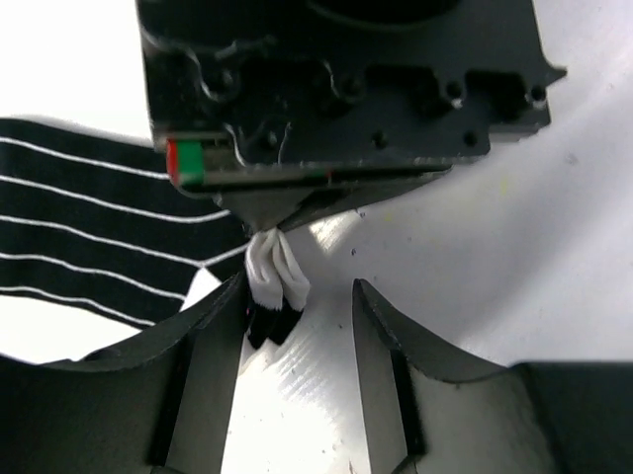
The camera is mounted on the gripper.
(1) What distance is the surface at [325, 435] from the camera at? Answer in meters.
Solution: Around 0.164 meters
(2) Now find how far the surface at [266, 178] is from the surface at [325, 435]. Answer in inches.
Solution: Around 5.3 inches
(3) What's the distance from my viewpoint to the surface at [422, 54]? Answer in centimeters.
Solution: Around 6.6 centimeters
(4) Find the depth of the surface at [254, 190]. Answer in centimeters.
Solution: Around 7.4 centimeters
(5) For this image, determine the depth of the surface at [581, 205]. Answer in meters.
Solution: Around 0.131 meters
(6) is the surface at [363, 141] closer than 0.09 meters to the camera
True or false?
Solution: True
